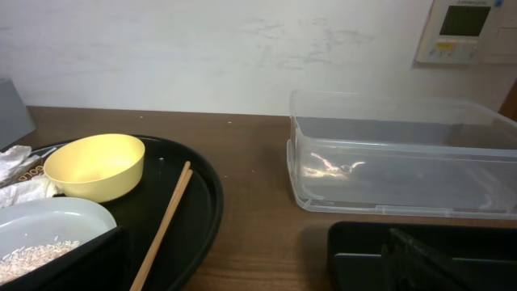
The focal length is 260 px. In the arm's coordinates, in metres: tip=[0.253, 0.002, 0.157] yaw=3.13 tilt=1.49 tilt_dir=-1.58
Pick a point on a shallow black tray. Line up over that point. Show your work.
Shallow black tray: pixel (137, 210)
Going straight down, the gripper lands: below the picture
Offset right in the picture ≈ -0.147 m
Offset up in the picture ≈ 0.182 m
Picture right, in the arm's axes = (cos(yaw), sin(yaw)) = (cos(3.13), sin(3.13)) = (-1.000, 0.012)
Picture up, in the arm's axes = (-sin(yaw), cos(yaw)) = (-0.012, -1.000)
Move = offset right × picture right + offset up × picture up = -0.147 × (-1.000, 0.012) + 0.182 × (-0.012, -1.000) = (0.145, -0.184) m
New position = tip + move = (0.253, 0.002) + (0.145, -0.184) = (0.398, -0.182) m
Distance to move = √(0.145² + (-0.184)²) = 0.234 m
Lined up before moving (within 0.02 m)? 0.234 ≥ 0.02, so no
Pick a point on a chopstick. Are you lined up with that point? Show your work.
Chopstick: pixel (186, 175)
Going straight down, the gripper lands: below the picture
Offset right in the picture ≈ -0.100 m
Offset up in the picture ≈ 0.247 m
Picture right, in the arm's axes = (cos(yaw), sin(yaw)) = (cos(3.13), sin(3.13)) = (-1.000, 0.012)
Picture up, in the arm's axes = (-sin(yaw), cos(yaw)) = (-0.012, -1.000)
Move = offset right × picture right + offset up × picture up = -0.100 × (-1.000, 0.012) + 0.247 × (-0.012, -1.000) = (0.097, -0.248) m
New position = tip + move = (0.253, 0.002) + (0.097, -0.248) = (0.350, -0.246) m
Distance to move = √(0.097² + (-0.248)²) = 0.266 m
Lined up (within 0.02 m)? 0.266 ≥ 0.02, so no
